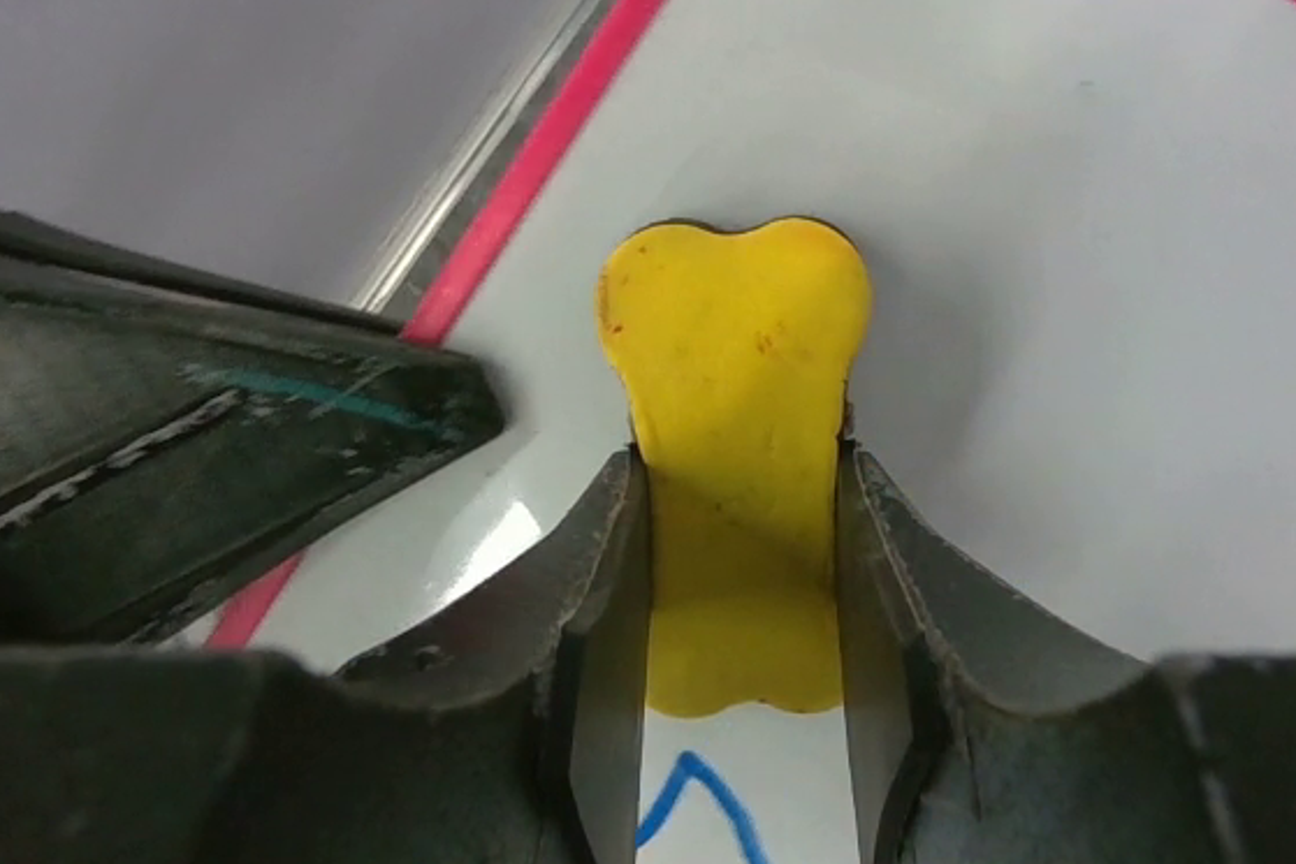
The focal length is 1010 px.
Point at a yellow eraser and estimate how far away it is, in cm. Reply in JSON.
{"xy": [733, 311], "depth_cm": 13.4}
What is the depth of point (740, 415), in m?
0.135
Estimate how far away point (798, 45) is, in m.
0.149
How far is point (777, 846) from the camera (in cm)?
16.5
